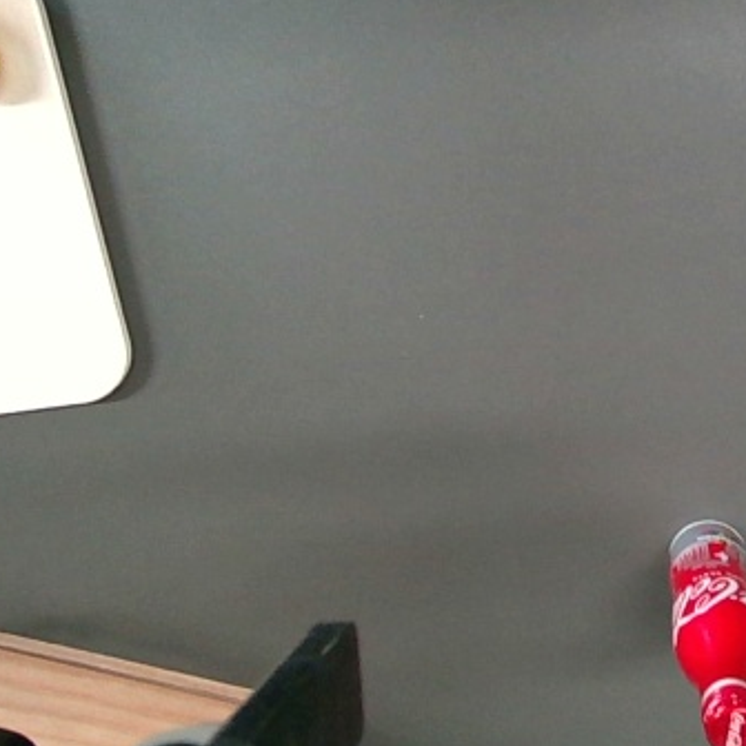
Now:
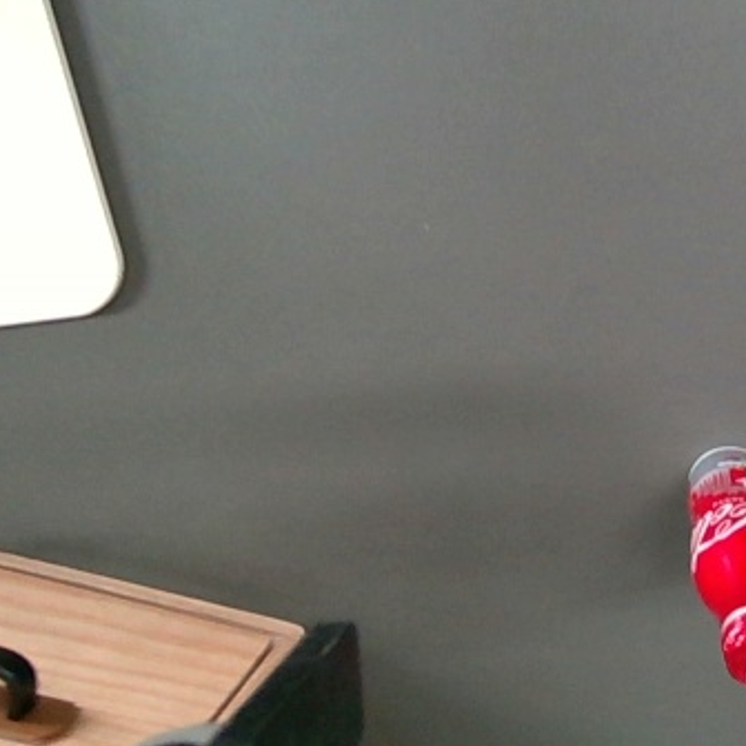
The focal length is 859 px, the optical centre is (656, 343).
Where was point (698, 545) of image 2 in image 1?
[679, 618]
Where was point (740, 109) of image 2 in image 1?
[714, 208]
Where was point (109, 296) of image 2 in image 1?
[117, 382]
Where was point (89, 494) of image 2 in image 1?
[89, 573]
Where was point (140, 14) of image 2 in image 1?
[156, 122]
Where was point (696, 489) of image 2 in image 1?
[676, 563]
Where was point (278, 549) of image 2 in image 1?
[273, 625]
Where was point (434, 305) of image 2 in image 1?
[427, 390]
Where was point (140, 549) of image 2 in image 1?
[138, 627]
